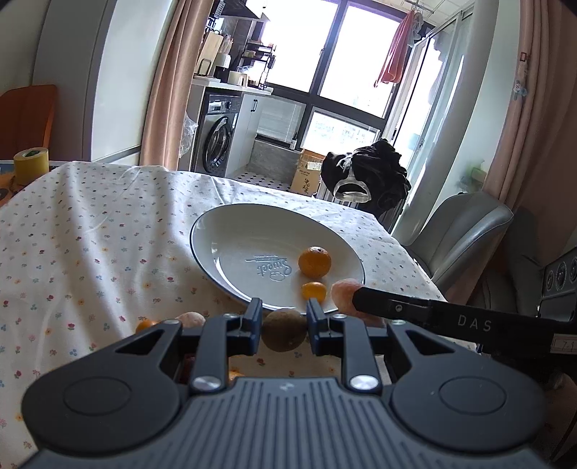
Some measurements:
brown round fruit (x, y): (283,330)
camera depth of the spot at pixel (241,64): 2351 mm
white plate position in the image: (231,231)
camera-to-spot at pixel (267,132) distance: 2754 mm
